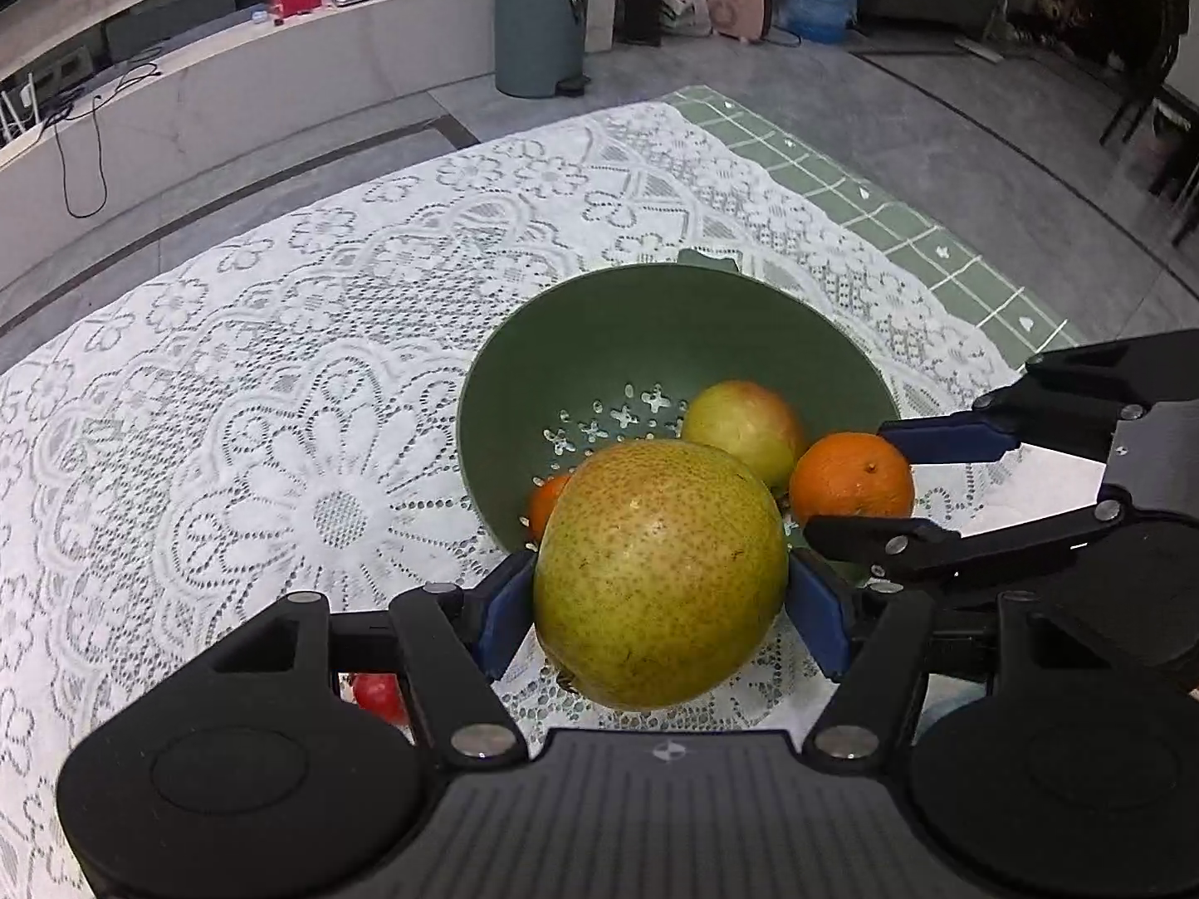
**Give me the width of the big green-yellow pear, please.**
approximately 5.5 cm

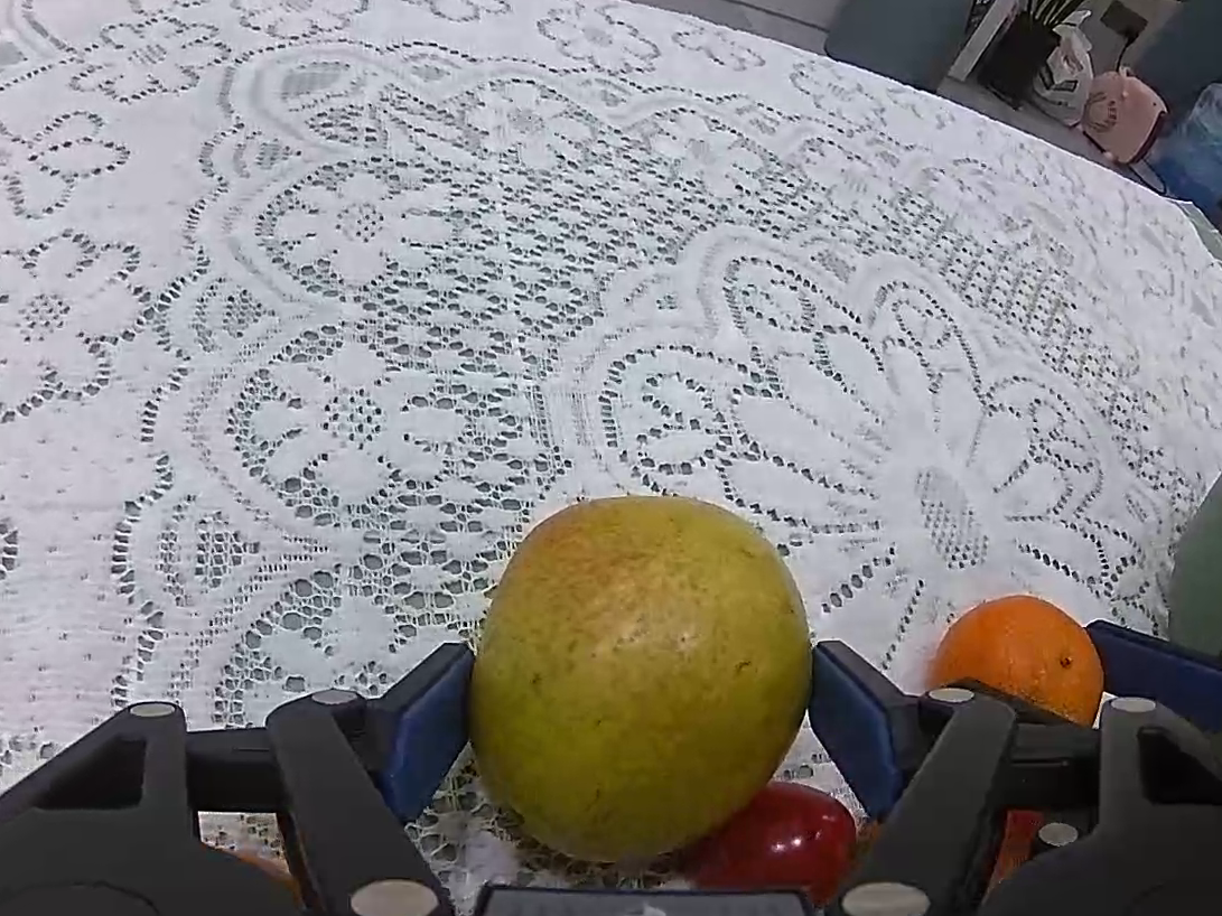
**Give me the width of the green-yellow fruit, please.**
approximately 5.5 cm

